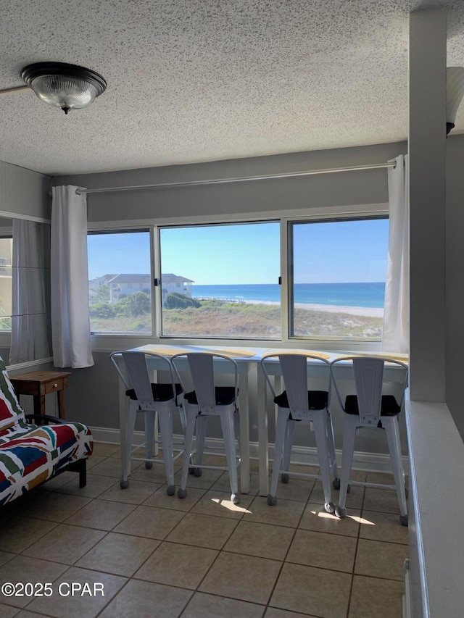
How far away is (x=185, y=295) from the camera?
4.40 meters

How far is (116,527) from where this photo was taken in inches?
114

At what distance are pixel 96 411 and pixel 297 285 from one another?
2239 millimetres

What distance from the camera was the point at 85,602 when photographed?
87.7 inches

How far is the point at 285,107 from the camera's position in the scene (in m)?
2.88

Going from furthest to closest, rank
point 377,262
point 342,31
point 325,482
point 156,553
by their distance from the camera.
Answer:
point 377,262 → point 325,482 → point 156,553 → point 342,31

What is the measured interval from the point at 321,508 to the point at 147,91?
8.95ft

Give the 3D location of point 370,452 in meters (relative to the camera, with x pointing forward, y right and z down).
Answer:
(3.78, 1.09, 1.13)

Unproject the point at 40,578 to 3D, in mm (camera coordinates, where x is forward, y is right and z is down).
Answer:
(2412, -960, 1355)

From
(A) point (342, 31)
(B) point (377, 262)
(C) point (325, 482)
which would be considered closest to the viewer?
(A) point (342, 31)

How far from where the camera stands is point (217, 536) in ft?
9.16

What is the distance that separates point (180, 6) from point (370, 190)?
90.1 inches

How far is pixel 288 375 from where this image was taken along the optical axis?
308 cm

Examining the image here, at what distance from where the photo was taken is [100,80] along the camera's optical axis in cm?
241

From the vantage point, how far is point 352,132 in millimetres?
3389

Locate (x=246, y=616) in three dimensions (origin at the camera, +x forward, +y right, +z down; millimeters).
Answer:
(2111, 65, 1355)

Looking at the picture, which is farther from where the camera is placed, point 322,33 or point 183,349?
point 183,349

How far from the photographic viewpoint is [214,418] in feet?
13.8

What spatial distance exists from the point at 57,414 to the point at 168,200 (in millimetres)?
2316

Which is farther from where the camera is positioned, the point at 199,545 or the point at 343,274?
the point at 343,274

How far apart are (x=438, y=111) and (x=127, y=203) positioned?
3.06 m

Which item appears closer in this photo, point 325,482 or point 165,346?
point 325,482

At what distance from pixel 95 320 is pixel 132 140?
1.90m
